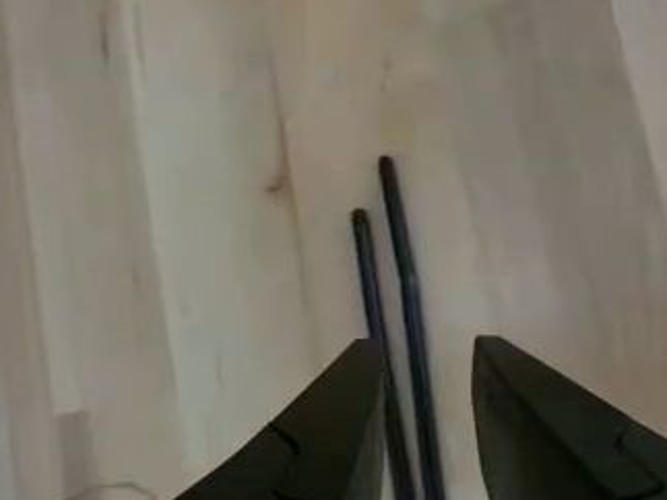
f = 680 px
Ignoring sideways offset, the thin dark brush shaft at <414, 325> is ahead of the fingertips along the gripper's axis by 6 cm.
